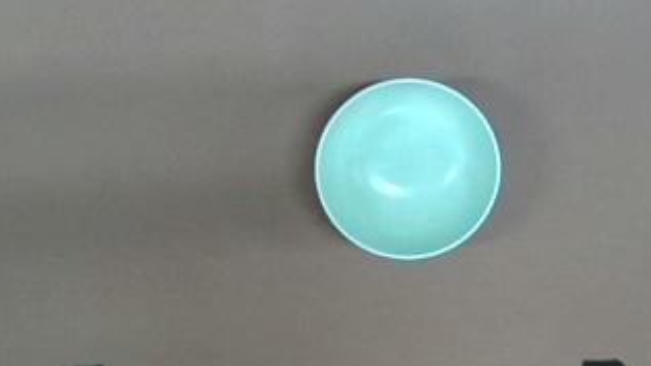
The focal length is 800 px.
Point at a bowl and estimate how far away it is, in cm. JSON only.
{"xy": [406, 154], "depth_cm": 61.6}
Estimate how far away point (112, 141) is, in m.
0.62
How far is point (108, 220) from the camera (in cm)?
62.7
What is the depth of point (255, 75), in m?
0.61
